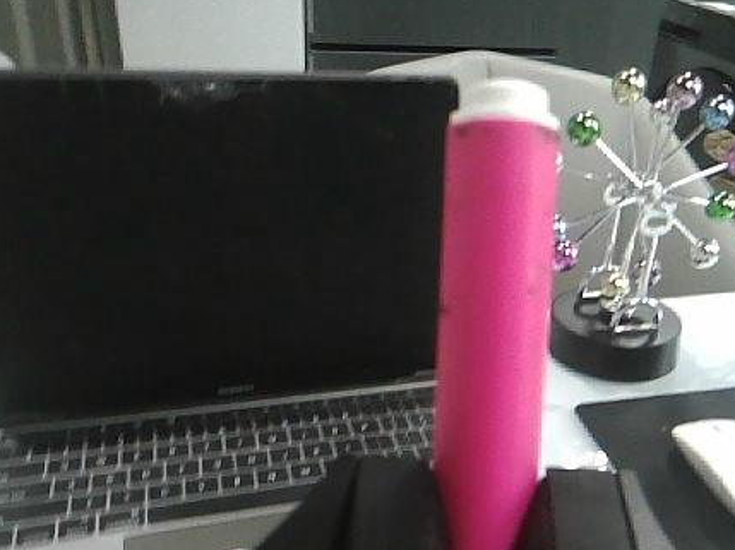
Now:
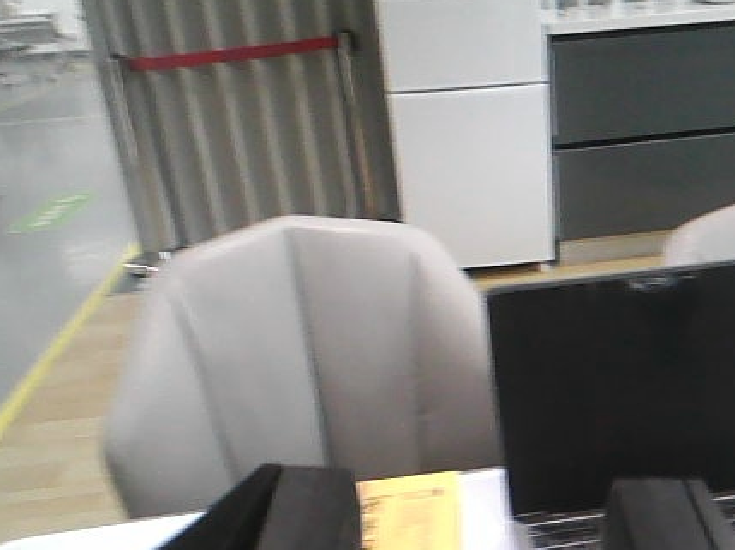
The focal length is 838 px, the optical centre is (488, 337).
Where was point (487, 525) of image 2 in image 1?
out of view
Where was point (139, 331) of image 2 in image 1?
out of view
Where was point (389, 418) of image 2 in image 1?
out of view
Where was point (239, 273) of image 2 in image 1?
out of view
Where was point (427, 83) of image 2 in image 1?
out of view
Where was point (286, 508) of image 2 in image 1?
on the gripper
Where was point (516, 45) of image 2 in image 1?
out of view
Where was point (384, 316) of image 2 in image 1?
out of view
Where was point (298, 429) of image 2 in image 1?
out of view
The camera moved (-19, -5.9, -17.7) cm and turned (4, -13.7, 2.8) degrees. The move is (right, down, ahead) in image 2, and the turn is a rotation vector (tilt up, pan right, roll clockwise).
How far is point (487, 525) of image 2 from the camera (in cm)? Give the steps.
In image 1: out of view, so can't triangulate
Depth: about 74.1 cm
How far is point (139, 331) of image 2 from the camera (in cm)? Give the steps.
In image 1: out of view, so can't triangulate
Depth: about 96.5 cm
